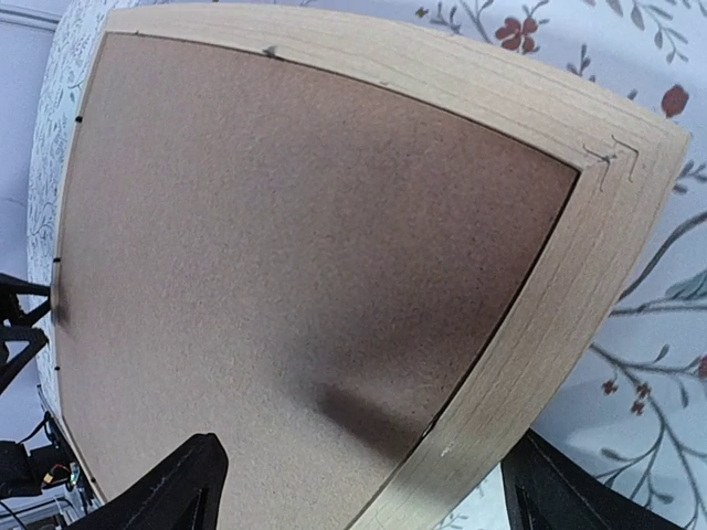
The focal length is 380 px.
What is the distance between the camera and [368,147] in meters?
0.100

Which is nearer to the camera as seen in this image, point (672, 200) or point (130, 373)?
point (672, 200)

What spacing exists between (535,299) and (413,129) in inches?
2.04

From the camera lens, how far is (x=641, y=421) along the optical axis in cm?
7.5

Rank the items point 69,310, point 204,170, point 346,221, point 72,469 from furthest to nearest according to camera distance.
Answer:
point 72,469
point 69,310
point 204,170
point 346,221

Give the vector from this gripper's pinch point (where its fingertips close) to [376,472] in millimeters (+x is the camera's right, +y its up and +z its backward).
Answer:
(5, -11, -9)

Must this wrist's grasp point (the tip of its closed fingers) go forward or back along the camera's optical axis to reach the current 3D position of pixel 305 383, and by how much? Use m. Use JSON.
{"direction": "forward", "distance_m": 0.023}

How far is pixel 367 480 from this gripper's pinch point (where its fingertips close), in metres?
0.020

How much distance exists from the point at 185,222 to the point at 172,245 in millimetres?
14

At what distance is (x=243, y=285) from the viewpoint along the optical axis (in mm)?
130

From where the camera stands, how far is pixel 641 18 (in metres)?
0.067

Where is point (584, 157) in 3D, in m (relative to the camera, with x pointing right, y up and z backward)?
(0.051, 0.024, -0.071)

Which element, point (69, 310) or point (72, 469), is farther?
point (72, 469)

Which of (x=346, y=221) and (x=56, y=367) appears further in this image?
(x=56, y=367)

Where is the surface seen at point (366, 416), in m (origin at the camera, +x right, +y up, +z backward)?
(0.003, -0.045, -0.104)

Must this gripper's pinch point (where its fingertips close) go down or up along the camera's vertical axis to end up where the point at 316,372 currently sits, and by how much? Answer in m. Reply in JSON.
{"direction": "up", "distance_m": 0.018}

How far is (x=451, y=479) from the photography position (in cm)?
9.0

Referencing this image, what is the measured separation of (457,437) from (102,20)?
1.495ft

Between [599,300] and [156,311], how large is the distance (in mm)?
181

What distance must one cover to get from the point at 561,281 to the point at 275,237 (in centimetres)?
8.5

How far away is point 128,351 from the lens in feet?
0.633

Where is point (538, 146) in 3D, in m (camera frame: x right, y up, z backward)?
(0.042, 0.027, -0.077)

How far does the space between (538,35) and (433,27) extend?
0.108 feet

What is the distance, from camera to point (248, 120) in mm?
125

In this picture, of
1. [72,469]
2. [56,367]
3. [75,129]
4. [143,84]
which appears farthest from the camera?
[72,469]

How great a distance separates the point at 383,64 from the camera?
95 mm

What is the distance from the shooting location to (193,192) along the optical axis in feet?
0.473
